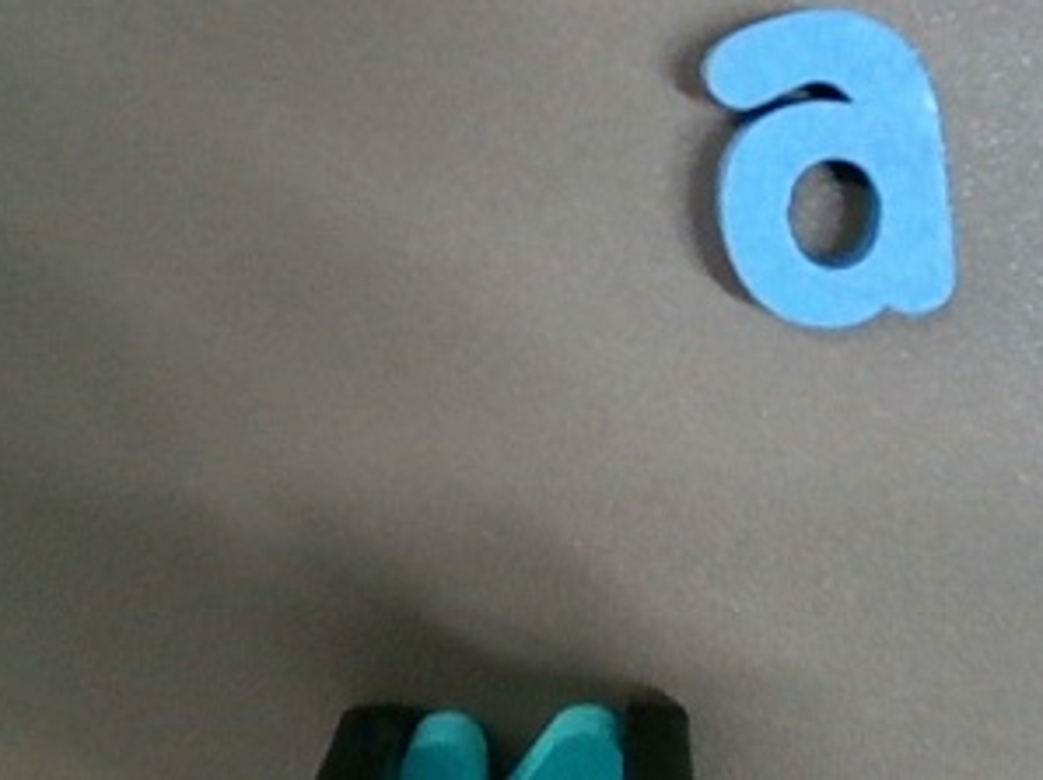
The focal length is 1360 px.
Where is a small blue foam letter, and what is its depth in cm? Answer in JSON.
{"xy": [785, 57], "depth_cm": 14.0}
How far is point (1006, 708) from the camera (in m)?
0.157
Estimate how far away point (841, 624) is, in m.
0.155
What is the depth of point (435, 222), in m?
0.149
